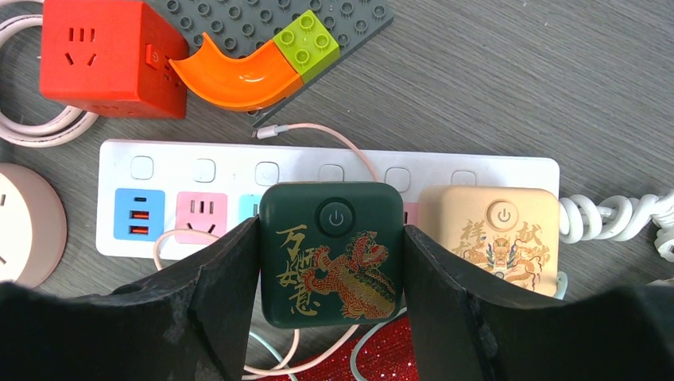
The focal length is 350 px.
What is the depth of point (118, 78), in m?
0.196
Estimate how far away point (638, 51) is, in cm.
24.2
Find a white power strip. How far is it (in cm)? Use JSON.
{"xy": [155, 174], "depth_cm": 22.4}
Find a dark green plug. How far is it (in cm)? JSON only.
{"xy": [331, 222], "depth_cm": 13.0}
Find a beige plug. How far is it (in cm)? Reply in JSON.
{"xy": [33, 229], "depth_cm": 23.1}
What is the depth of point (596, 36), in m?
0.243
